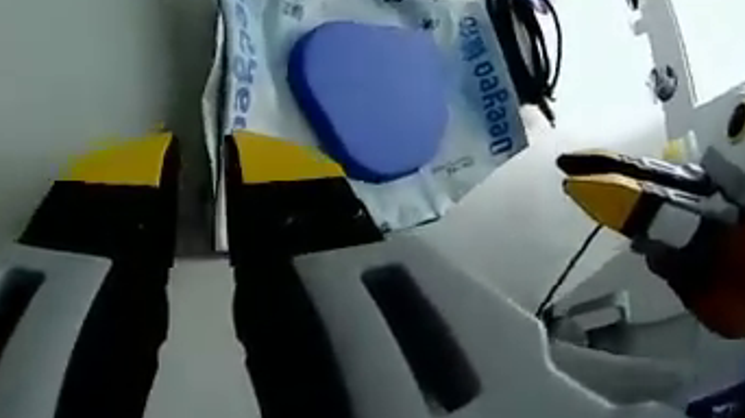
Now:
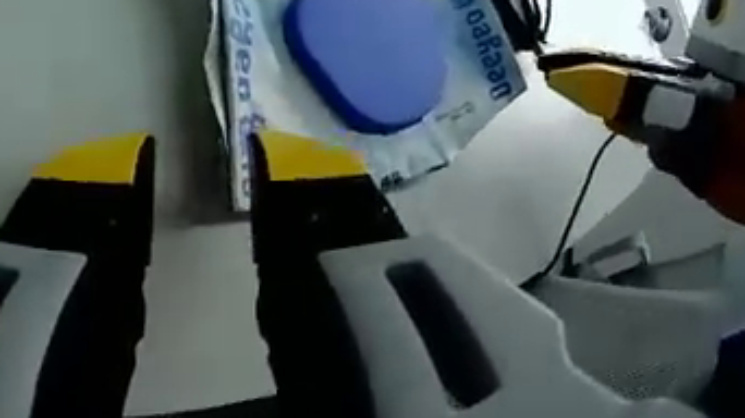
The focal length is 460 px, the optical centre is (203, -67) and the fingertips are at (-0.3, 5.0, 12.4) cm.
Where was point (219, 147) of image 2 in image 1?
[208, 186]
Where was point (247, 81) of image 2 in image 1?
[243, 120]
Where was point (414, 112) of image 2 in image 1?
[411, 162]
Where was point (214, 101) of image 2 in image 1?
[208, 139]
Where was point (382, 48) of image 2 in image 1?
[386, 95]
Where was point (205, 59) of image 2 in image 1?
[204, 96]
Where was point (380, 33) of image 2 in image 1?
[386, 78]
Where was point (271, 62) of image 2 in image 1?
[271, 99]
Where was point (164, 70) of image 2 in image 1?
[161, 99]
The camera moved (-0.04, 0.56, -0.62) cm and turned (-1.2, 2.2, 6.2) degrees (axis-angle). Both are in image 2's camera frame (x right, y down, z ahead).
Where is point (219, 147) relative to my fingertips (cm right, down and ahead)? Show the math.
Same point in image 1: (208, 186)
Lens distortion: too large to triangulate
Depth ≈ 14.8 cm
Right of the camera ≈ 0.6 cm
Down from the camera ≈ 7.5 cm
Offset = (right, down, depth) − fingertips = (0.6, 7.5, 14.8) − (-0.3, 5.0, 12.4) = (0.9, 2.5, 2.4) cm
Would closing now pinch that exact spot? no
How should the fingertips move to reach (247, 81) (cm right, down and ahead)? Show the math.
Same point in image 1: (243, 120)
Lens distortion: too large to triangulate
Depth ≈ 15.3 cm
Right of the camera ≈ 1.5 cm
Down from the camera ≈ 5.1 cm
Offset = (right, down, depth) − fingertips = (1.5, 5.1, 15.3) − (-0.3, 5.0, 12.4) = (1.8, 0.1, 2.9) cm
Would closing now pinch that exact spot? no
